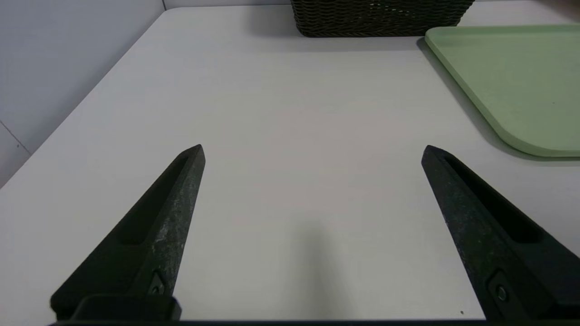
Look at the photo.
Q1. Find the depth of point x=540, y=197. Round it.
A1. 0.22 metres

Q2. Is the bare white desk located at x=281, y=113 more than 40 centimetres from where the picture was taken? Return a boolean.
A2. false

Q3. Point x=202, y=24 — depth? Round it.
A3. 0.49 metres

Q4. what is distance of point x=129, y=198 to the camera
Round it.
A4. 0.23 metres

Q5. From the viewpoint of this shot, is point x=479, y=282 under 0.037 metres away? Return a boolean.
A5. false

